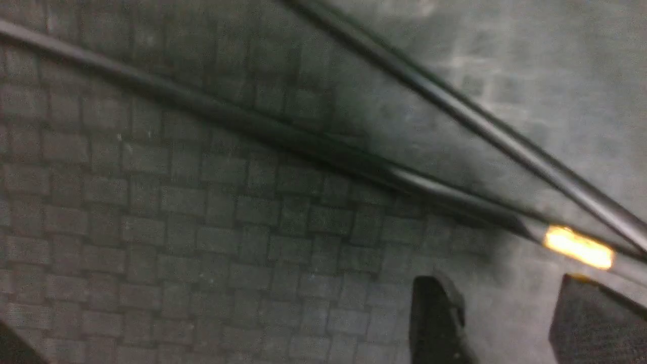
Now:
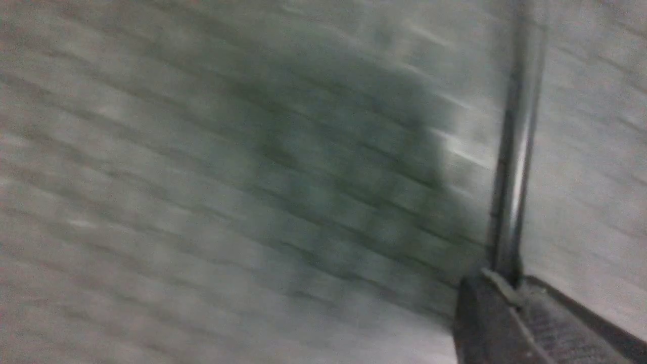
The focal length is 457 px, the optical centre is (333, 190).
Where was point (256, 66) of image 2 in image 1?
out of view
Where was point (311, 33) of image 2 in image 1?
out of view
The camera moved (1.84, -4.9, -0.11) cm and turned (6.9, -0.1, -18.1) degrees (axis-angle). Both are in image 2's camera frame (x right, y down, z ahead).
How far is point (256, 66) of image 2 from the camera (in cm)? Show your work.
Match in image 1: out of view, so can't triangulate
Depth by eye: about 11.2 cm
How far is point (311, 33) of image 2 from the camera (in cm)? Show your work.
Match in image 1: out of view, so can't triangulate
Depth by eye: about 11.0 cm
